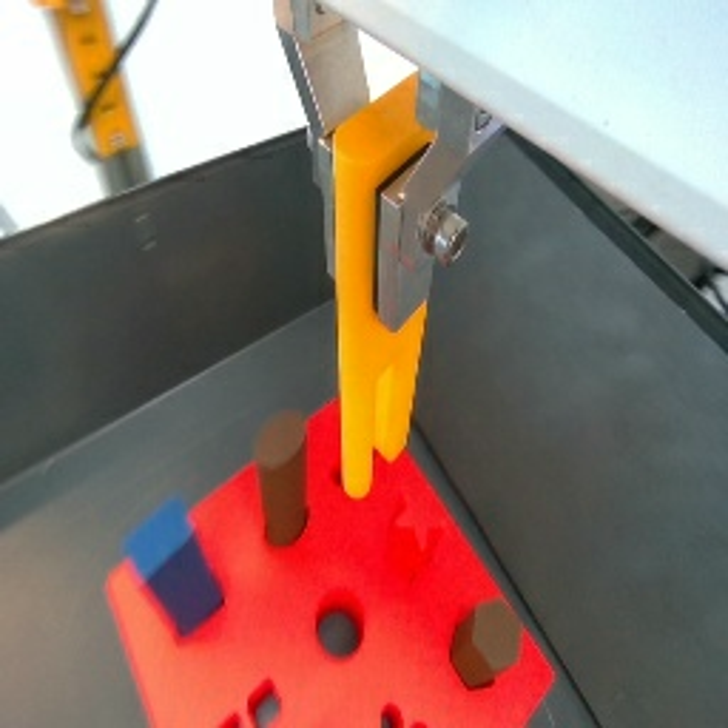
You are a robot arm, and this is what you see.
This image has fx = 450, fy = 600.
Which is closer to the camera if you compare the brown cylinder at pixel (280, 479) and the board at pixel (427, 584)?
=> It looks like the brown cylinder is nearer.
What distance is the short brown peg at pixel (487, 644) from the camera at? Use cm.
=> That's 26.7 centimeters.
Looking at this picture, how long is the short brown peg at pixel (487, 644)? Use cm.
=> That's around 5.3 centimeters.
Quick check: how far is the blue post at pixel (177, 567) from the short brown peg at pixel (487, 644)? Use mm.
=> Close to 184 millimeters.
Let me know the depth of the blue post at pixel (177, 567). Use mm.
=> I'd estimate 238 millimeters.
